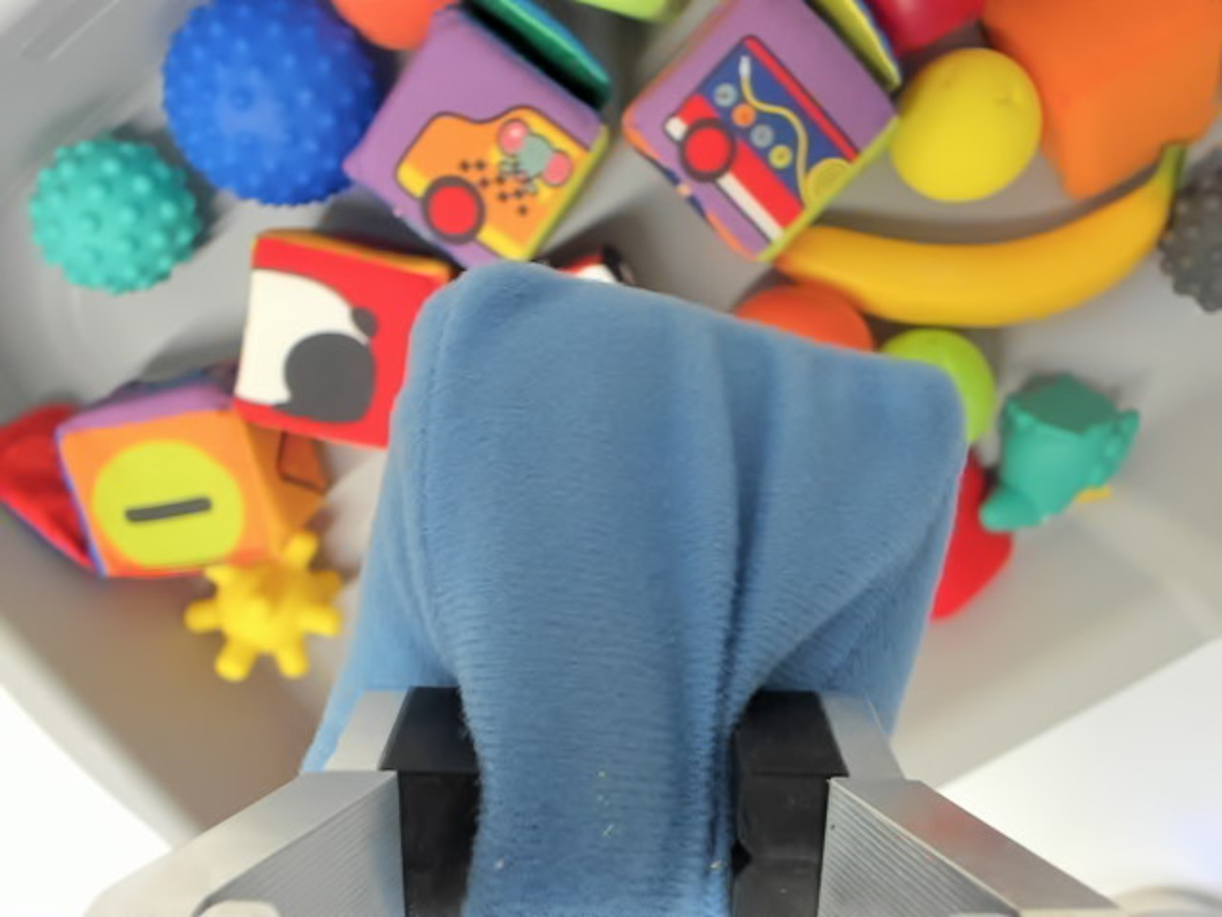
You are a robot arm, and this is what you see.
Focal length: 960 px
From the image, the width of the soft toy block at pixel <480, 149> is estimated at 7.9 cm.
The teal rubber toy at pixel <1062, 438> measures 4.9 cm across.
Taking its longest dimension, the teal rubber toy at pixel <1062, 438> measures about 7.3 cm.
